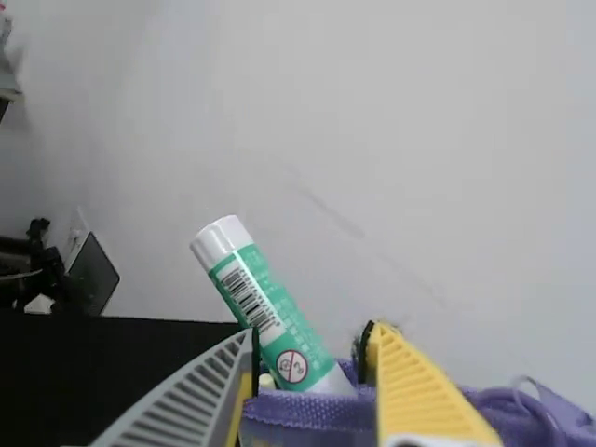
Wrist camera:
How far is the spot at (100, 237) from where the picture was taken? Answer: The depth is 48 in.
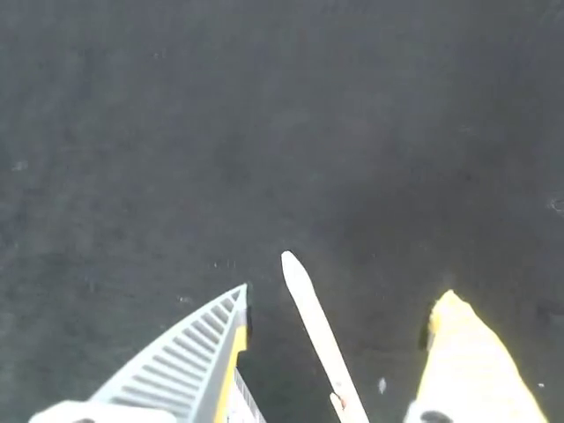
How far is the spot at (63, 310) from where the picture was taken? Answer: The depth is 8 in.
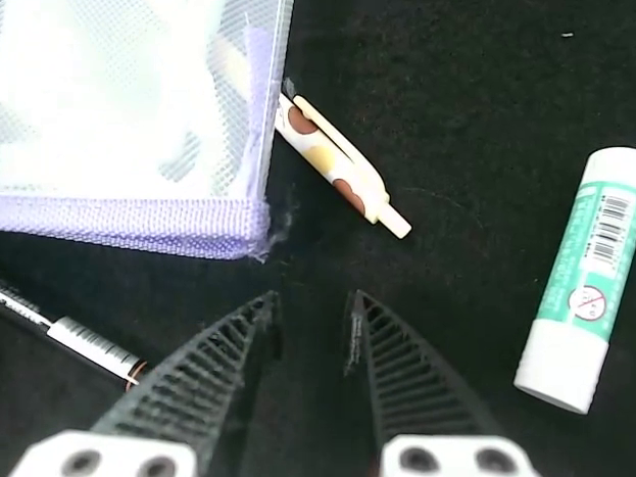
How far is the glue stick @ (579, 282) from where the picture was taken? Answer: The depth is 6 in.
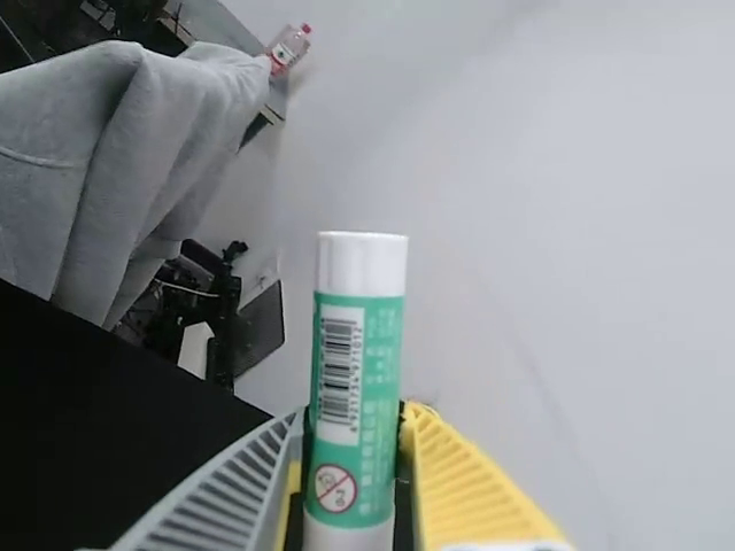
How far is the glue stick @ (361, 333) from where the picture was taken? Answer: The depth is 6 in.
